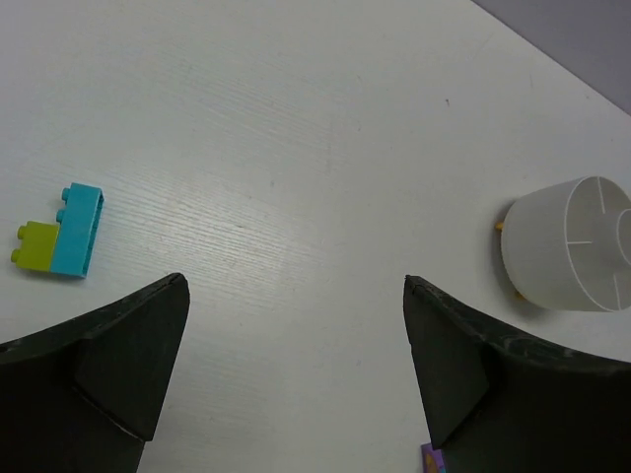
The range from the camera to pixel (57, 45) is 31 cm.
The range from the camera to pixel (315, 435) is 35 cm.
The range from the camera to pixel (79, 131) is 30 cm.
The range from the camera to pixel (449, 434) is 10 cm.
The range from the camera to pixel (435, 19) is 49 cm.
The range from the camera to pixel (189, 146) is 34 cm.
